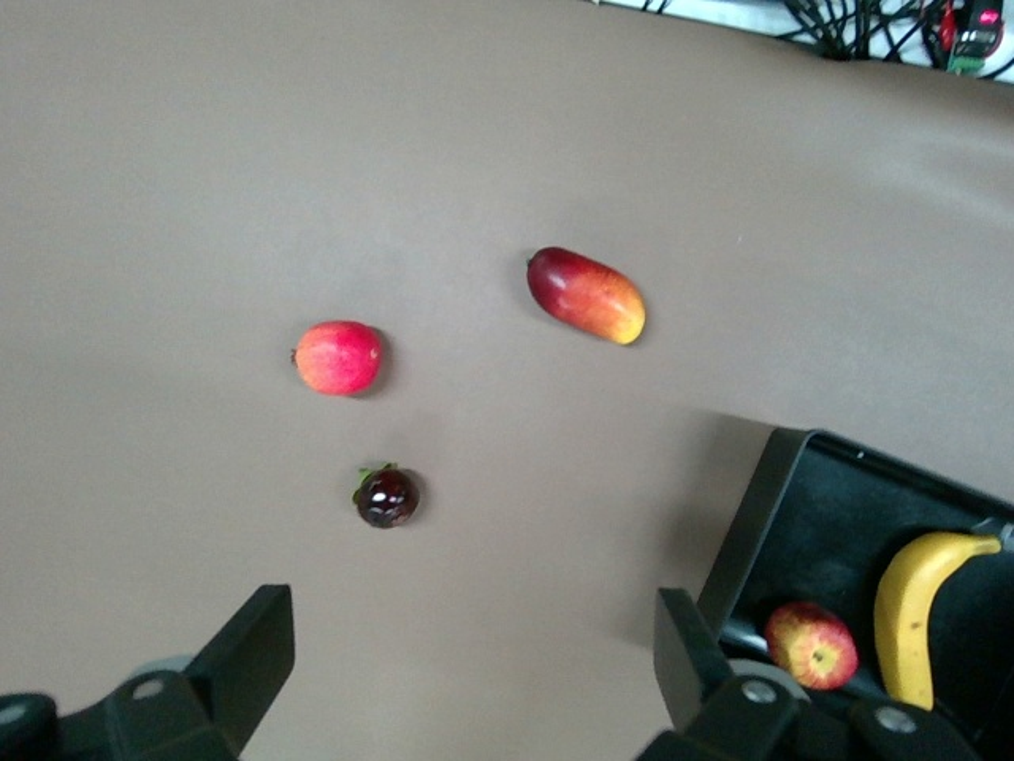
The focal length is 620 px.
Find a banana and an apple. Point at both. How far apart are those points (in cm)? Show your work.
Banana: at (919, 611), depth ≈ 56.1 cm
Apple: at (813, 646), depth ≈ 54.5 cm
Gap across the image ≈ 10.9 cm
Depth gap = 56.1 - 54.5 = 1.6 cm
Distance = sqrt(gap across the image^2 + depth gap^2) = sqrt(10.9^2 + 1.6^2) = 11.0 cm
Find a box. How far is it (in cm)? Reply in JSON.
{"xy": [759, 511], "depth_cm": 54.4}
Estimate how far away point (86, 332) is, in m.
0.663
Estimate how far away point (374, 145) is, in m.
0.620
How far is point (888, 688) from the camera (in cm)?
57.9
